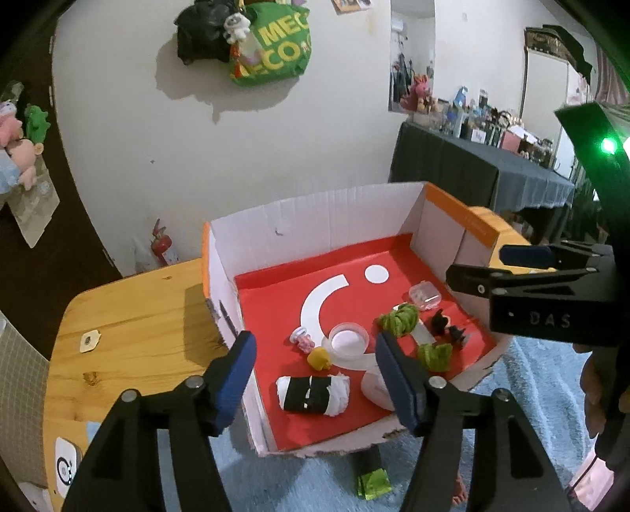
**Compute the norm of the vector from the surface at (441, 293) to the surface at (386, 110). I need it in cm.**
117.7cm

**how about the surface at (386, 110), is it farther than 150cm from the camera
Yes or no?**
no

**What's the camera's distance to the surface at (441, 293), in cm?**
28.4cm

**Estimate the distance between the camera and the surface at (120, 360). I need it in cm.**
22.7cm

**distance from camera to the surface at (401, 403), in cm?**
7.4cm

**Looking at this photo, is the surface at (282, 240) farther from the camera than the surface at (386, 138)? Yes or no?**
no

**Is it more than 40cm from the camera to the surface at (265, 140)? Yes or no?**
yes

